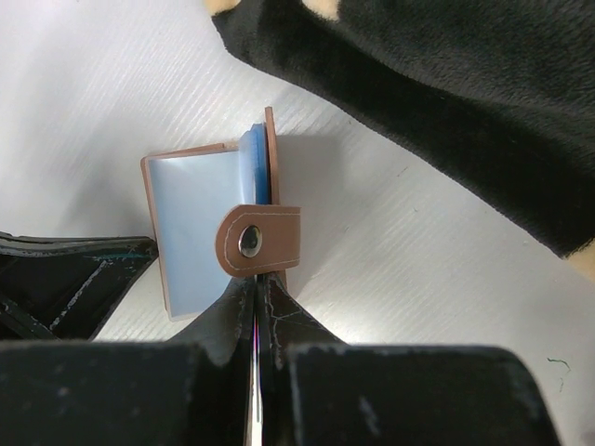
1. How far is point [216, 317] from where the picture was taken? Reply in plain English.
From the lens, point [216, 317] is about 90 mm away.
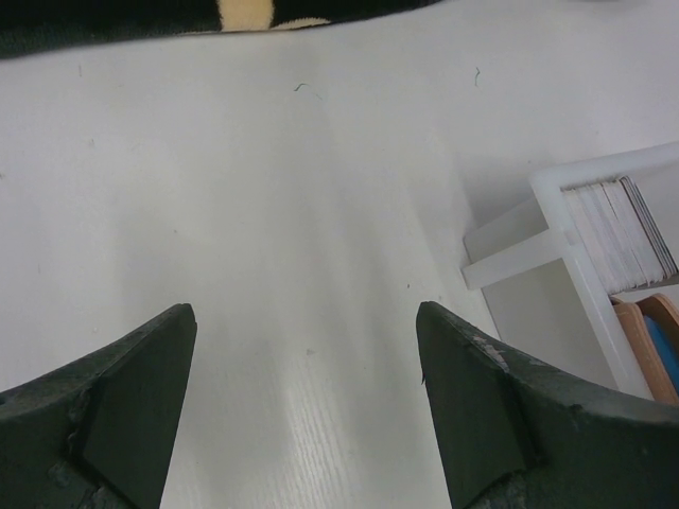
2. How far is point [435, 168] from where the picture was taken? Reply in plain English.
From the lens, point [435, 168] is about 295 mm away.
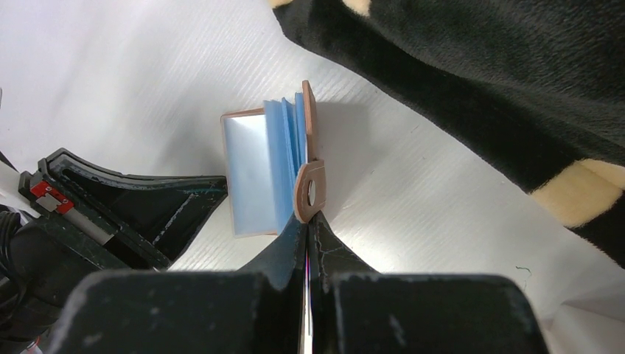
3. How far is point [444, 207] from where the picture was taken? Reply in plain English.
From the lens, point [444, 207] is about 228 mm away.
